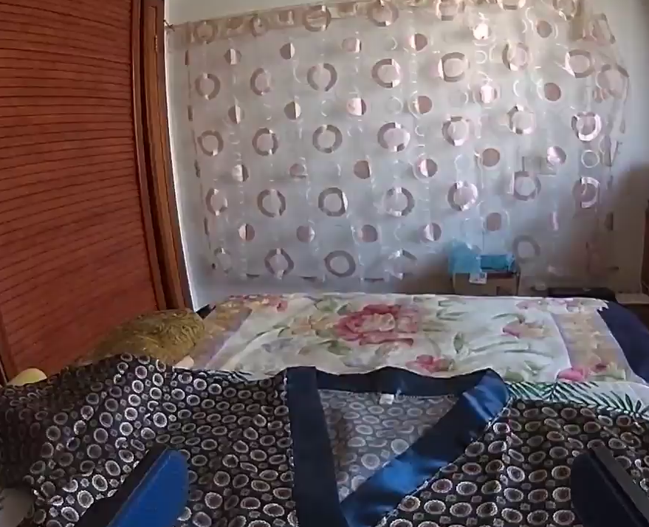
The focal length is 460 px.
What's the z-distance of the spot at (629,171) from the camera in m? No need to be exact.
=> 1.7
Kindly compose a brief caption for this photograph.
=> A patterned garment with satin-like edging is laid out in a bedroom.
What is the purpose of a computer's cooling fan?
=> A cooling fan moves air through the computer to carry heat away from its components.
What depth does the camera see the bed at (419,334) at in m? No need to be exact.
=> 1.2
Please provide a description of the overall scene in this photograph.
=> The photograph shows a bedroom in which a dark, circle-patterned garment with blue trim is spread out in the foreground. Behind it lies a bed with a floral cover, and a sheer curtain decorated with rings and dots hangs against the far wall. A reddish-brown slatted wooden panel stands on the left.
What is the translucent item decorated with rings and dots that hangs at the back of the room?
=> It is a sheer curtain.
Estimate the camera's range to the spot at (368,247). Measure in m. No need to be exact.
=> 2.1
